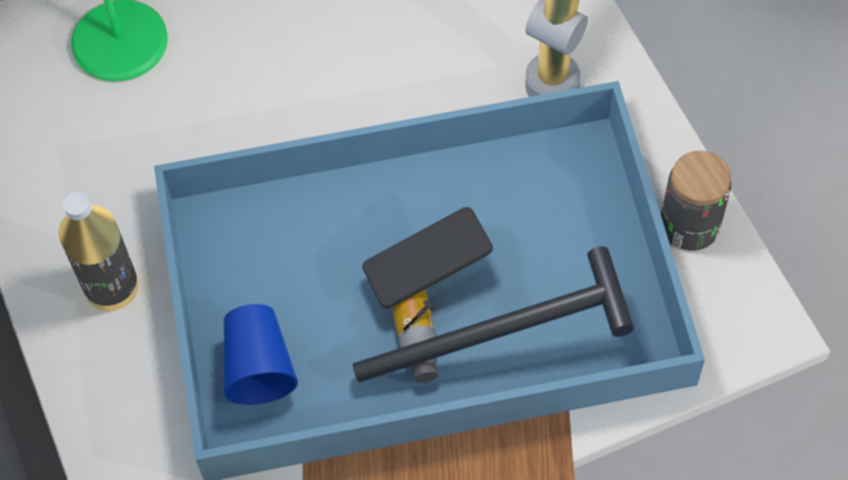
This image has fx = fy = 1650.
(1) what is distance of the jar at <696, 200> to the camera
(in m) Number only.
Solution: 1.97
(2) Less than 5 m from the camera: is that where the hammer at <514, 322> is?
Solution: Yes.
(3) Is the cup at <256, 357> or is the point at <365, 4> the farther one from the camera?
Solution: point at <365, 4>
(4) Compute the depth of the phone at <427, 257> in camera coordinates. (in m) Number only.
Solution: 2.01
